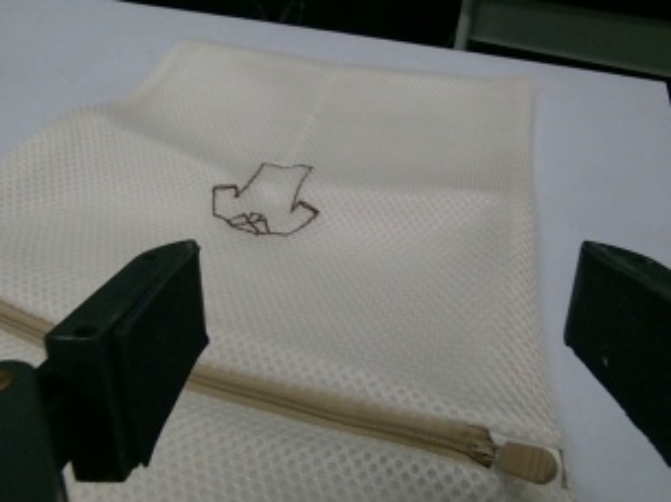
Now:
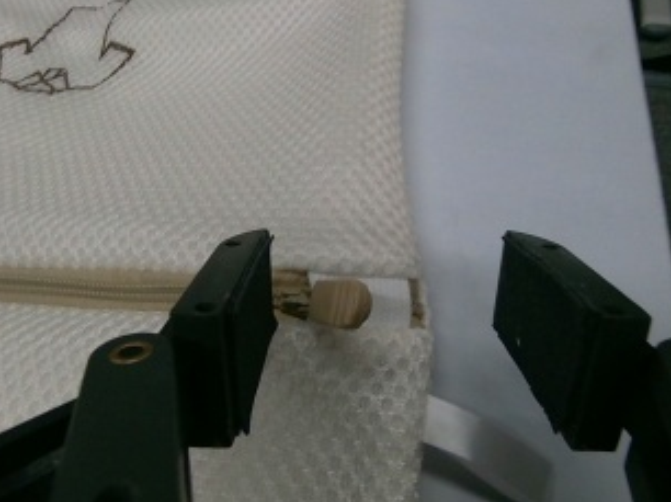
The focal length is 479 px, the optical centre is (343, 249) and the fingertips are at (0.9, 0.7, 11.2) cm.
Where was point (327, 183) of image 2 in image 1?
[497, 361]
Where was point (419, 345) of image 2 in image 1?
out of view
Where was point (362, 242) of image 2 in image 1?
[527, 413]
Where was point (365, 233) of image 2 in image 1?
[527, 407]
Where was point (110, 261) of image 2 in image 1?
[332, 390]
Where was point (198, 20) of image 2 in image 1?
[372, 199]
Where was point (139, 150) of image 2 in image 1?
[336, 299]
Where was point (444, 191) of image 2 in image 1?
[571, 380]
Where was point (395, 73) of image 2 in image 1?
[531, 282]
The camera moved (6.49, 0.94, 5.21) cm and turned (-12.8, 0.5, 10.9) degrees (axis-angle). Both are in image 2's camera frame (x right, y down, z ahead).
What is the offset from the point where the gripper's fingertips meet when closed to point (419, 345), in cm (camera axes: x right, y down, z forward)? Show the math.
In image 1: out of view, so can't triangulate
Estimated depth ≈ 11.8 cm
Right of the camera = (x - centre x) * depth / focal length = (419 - 343) * 11.8 / 479 = 1.9 cm
Down from the camera = (y - centre y) * depth / focal length = (345 - 249) * 11.8 / 479 = 2.4 cm
From the fingertips = (right, down, depth) - fingertips = (1.9, 2.4, 11.8) - (0.9, 0.7, 11.2) = (1.0, 1.7, 0.6) cm
Between the fingers? no
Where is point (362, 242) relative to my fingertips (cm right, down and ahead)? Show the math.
In image 1: (527, 413)
Lens distortion: small
Corrected for the turn = (527, 413) rotated by (12.8, -0.5, -10.9) degrees = (531, 265)
Shift in x = 531 - 362 = 169 px
Pixels from centre = 531 - 343 = 188 px
Depth = (focal length * move right - pixels from centre * move ahead) / shift = (479 * 6.49 - 188 * 5.21) / 169 = (3108.71 - 979.48) / 169 = 2129.23 / 169 = 12.6 cm
Right of the camera = (x - centre x) * depth / focal length = (362 - 343) * 12.6 / 479 = 0.5 cm
Down from the camera = (y - centre y) * depth / focal length = (242 - 249) * 12.6 / 479 = -0.2 cm
From the fingertips = (right, down, depth) - fingertips = (0.5, -0.2, 12.6) - (0.9, 0.7, 11.2) = (-0.4, -0.9, 1.4) cm
Between the fingers? no
